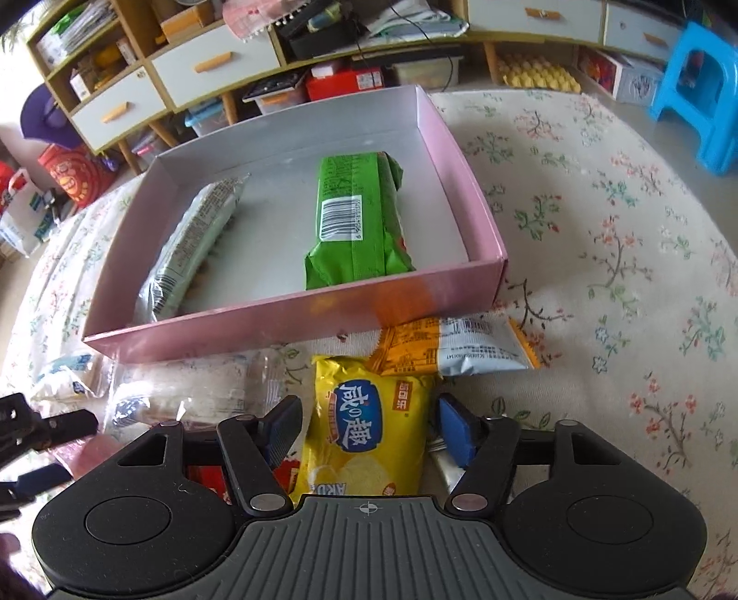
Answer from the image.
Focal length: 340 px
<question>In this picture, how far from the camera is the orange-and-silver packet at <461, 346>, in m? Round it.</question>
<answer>Maybe 0.15 m.</answer>
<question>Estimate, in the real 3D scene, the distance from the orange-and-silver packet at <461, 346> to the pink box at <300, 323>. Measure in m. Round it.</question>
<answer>Just about 0.08 m.</answer>
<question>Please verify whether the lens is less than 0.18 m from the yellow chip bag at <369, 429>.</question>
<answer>yes</answer>
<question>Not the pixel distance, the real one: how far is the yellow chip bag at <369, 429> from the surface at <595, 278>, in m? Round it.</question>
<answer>I'd say 0.16 m.</answer>
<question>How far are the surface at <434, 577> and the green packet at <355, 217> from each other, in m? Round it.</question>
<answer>My estimate is 0.15 m.</answer>
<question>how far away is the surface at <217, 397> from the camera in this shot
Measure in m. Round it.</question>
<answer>Close to 0.16 m.</answer>
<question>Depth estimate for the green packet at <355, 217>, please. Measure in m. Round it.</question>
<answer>The depth is 0.16 m.</answer>
